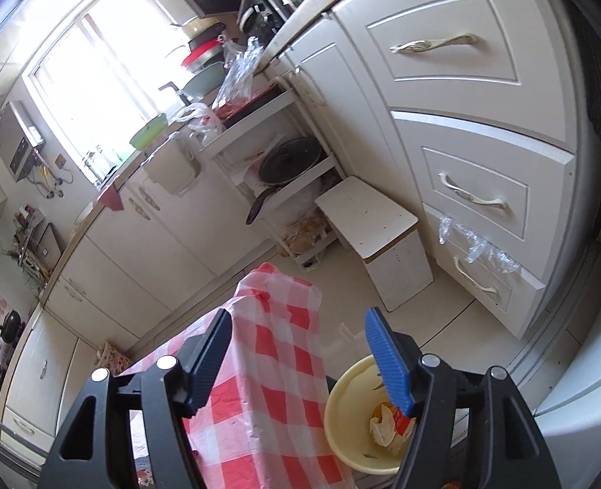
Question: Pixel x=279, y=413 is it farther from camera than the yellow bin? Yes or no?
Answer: no

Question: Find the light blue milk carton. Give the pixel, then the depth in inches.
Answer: I don't see a light blue milk carton.

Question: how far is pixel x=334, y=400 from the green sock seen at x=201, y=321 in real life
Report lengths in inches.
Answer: The camera can't see the green sock from here.

